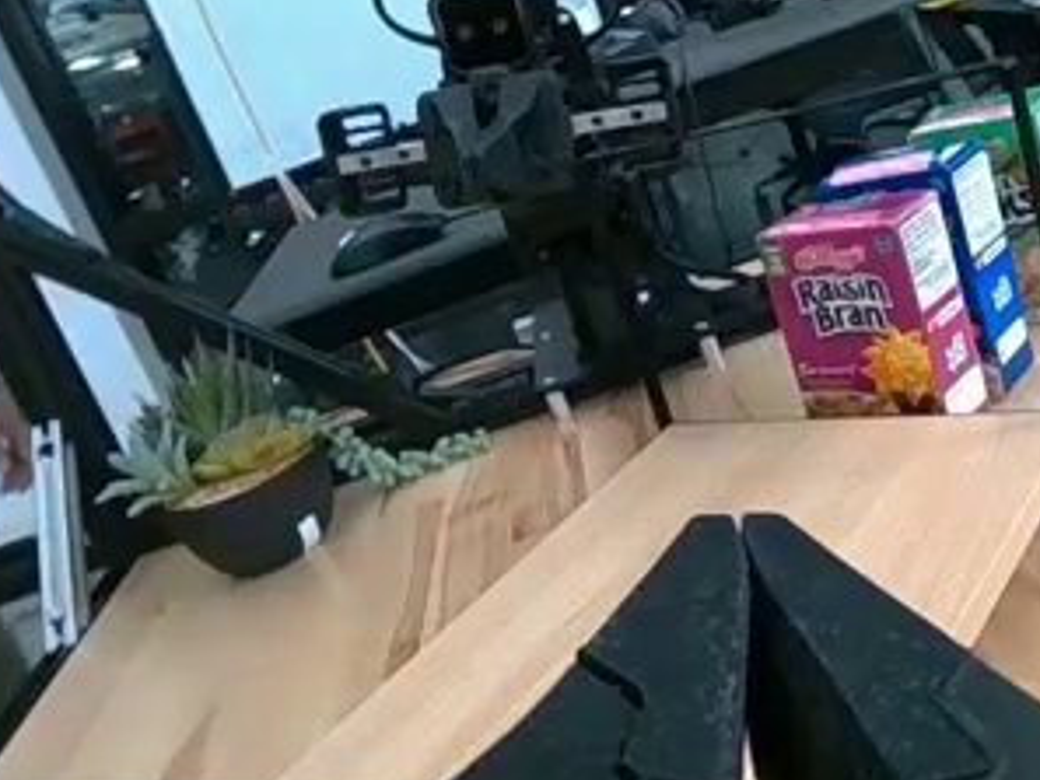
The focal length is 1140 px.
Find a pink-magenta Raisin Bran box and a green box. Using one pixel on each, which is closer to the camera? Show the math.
Pink-magenta Raisin Bran box: pixel (866, 288), depth: about 49.8 cm
Green box: pixel (982, 120), depth: about 59.5 cm
Compare the depths: 49.8 < 59.5
Closer: pink-magenta Raisin Bran box
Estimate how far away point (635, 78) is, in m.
0.58
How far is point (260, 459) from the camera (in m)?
0.67
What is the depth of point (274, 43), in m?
3.84
